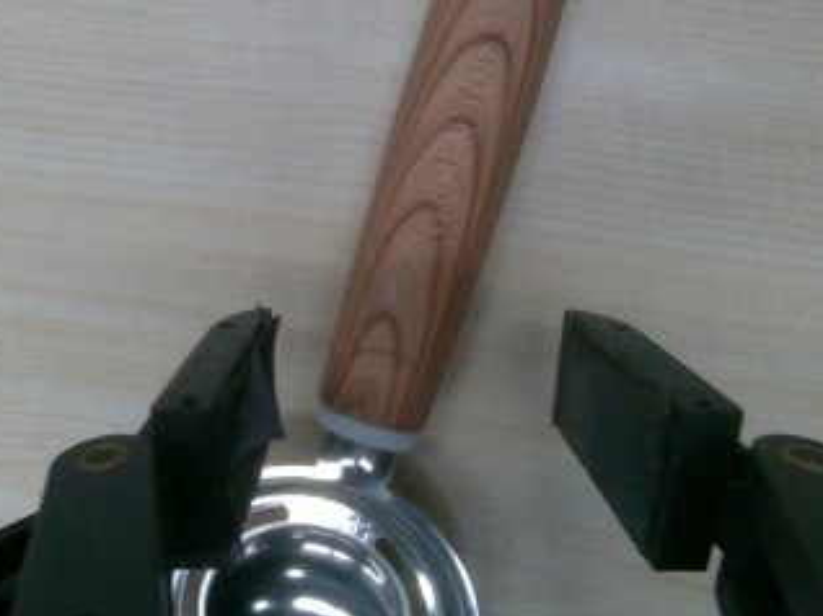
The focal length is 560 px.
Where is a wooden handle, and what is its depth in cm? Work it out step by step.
Location: (438, 205)
Opposite edges: (375, 187), (494, 224)
Size in the image = sqrt((494 - 375)**2 + (224 - 187)**2) = 125 px
Actual size ~ 2.4 cm
Depth = focal length * actual size / size in the image = 560 * 2.4 / 125 = 10.8 cm
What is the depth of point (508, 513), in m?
0.130
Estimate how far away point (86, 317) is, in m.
0.128
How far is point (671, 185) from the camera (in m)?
0.116
